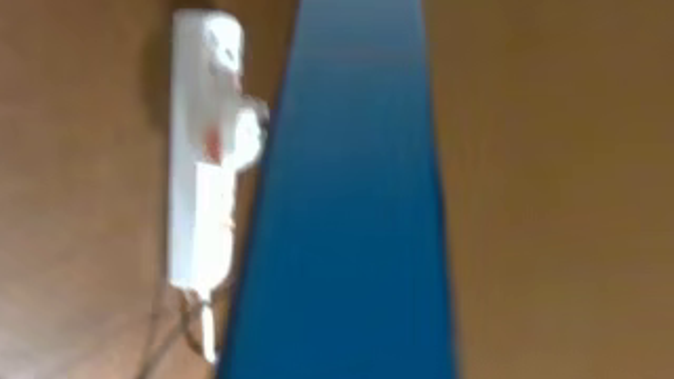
Q1. Between point 24,249 and point 607,340, how far is it (inches)? Digits only.
A1. 26.1

Q2. Order point 512,131 and point 24,249 by distance to the camera: which is closest?
A2. point 24,249

Q3. Distance from point 500,297 to point 493,278 (inches)? Digits only.
A3. 1.0

Q4. Any idea how far point 569,215 is from point 512,131 (inches)? Digits only.
A4. 4.7

Q5. For this image, determine the depth of point 493,278. Use inches. Digits only.
A5. 33.1

